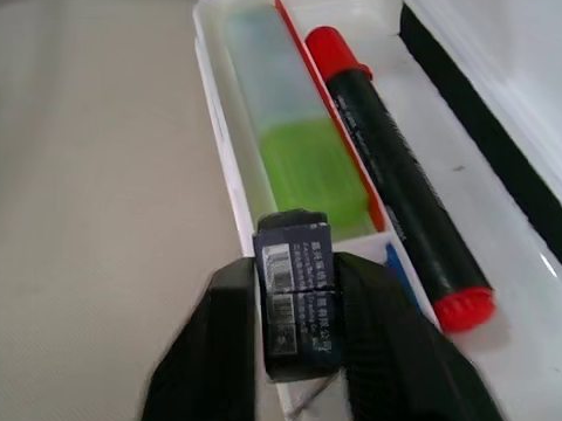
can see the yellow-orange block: false
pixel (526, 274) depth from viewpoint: 0.139 meters
